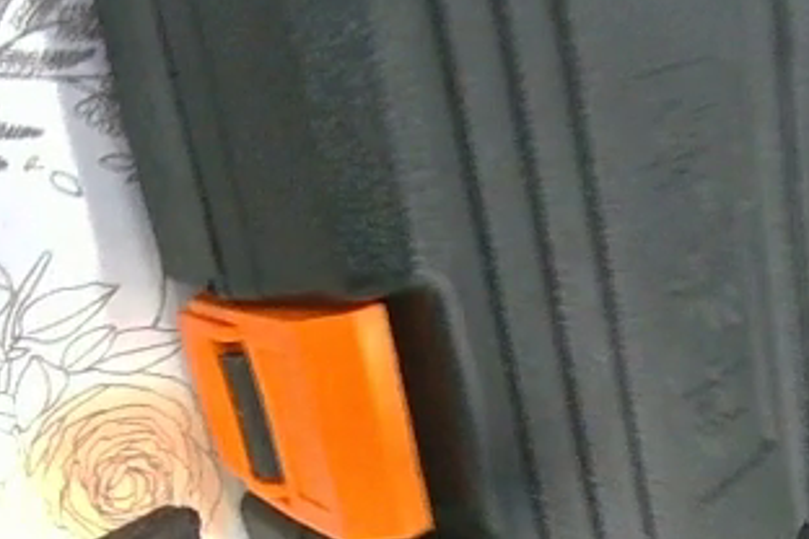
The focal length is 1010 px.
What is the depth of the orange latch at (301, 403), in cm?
15.5
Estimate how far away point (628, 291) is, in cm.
16.8
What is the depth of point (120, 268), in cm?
17.6
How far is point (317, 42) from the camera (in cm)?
12.5
